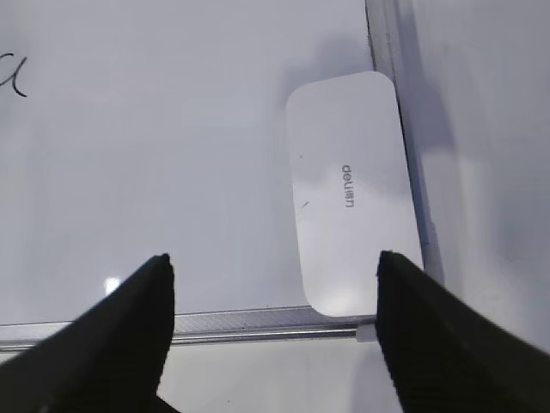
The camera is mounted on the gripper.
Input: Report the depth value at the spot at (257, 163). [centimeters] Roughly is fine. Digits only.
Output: 27
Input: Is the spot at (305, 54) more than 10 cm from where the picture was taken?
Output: Yes
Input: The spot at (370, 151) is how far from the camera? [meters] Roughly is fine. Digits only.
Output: 0.22
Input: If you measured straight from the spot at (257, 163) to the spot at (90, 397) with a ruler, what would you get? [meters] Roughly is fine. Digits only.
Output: 0.21
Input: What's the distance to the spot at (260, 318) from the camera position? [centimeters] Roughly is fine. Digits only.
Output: 25
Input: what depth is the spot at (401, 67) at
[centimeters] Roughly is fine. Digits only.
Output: 26
